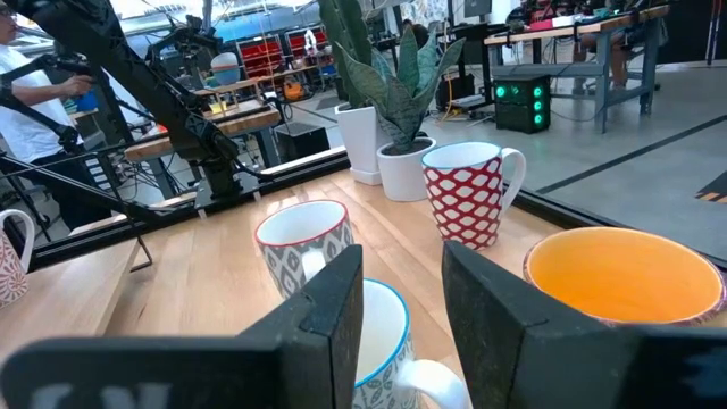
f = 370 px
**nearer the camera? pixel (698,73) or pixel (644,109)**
pixel (644,109)

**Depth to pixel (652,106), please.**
3.26 metres

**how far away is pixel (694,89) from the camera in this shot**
3.42 metres

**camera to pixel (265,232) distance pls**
0.33 metres

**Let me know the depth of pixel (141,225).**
0.67 metres

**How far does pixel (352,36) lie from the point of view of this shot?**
0.61 metres

